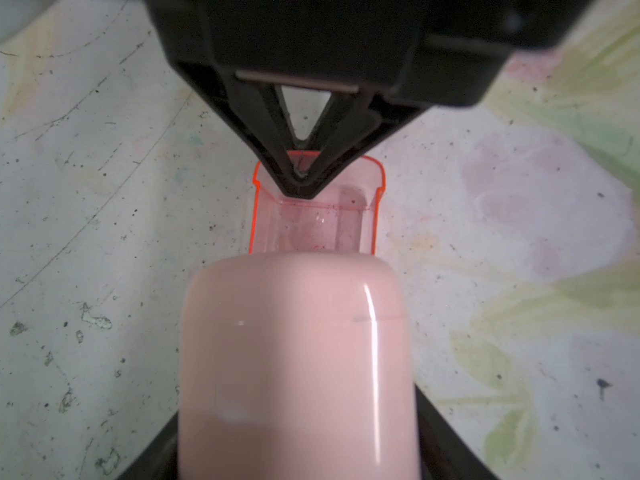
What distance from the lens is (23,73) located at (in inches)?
6.86

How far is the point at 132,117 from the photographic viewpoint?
0.529 feet

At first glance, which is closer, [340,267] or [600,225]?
[340,267]

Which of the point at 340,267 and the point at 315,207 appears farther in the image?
the point at 315,207

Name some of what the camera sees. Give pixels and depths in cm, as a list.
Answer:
- translucent red tray (313,225): 14.1 cm
- pink sharpener (297,366): 5.3 cm

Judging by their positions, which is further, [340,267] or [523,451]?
[523,451]

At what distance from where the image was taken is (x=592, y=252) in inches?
5.11

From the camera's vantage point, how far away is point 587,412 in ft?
0.395

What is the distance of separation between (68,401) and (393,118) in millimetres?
199

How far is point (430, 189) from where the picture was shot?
0.458 ft

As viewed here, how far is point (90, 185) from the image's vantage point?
0.156 metres

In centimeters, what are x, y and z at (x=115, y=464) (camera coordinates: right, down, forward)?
(-10.2, 10.4, 13.1)

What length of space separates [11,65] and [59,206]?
0.116m

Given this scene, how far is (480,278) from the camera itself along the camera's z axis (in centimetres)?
13.2

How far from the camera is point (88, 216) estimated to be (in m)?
0.153

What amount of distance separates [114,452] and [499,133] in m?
0.247

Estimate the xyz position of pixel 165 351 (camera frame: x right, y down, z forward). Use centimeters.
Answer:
(-8.1, 5.4, 13.7)

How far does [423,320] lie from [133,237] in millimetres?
161
